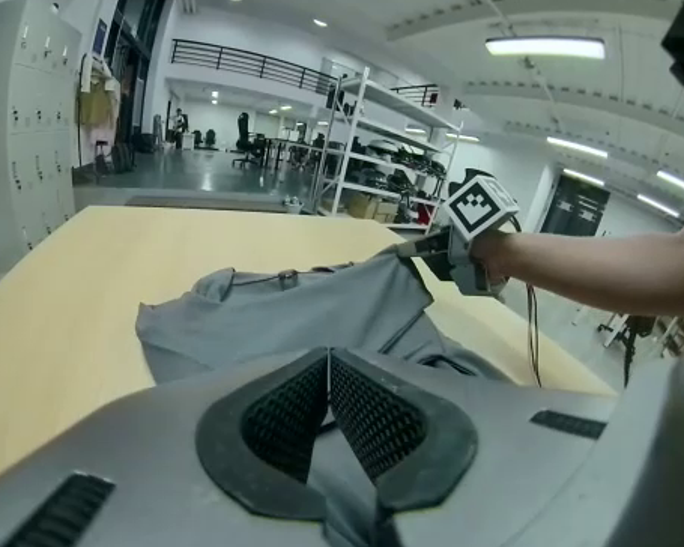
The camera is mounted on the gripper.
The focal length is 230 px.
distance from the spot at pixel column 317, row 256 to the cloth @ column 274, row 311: 0.25 metres
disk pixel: Not in the image
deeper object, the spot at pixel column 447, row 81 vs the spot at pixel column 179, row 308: The spot at pixel column 447, row 81
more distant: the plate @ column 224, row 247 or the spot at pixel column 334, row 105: Not found
